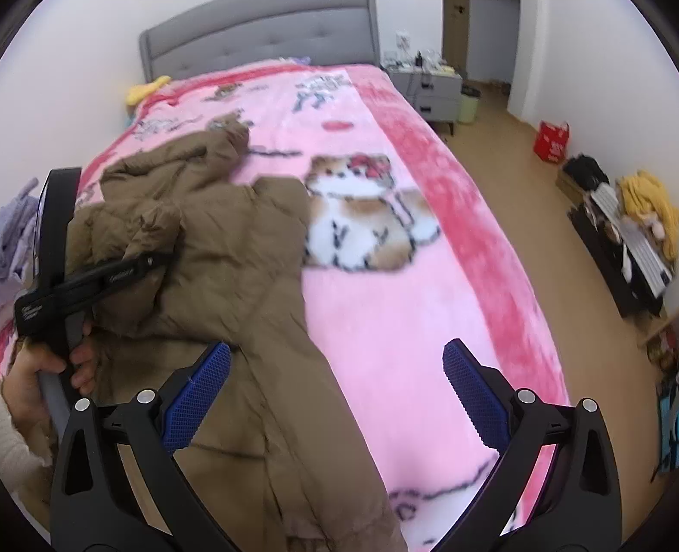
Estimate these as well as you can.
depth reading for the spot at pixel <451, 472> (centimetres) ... 16.3
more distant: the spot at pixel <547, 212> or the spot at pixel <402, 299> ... spot at pixel <547, 212>
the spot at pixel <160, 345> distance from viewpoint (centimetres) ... 20.7
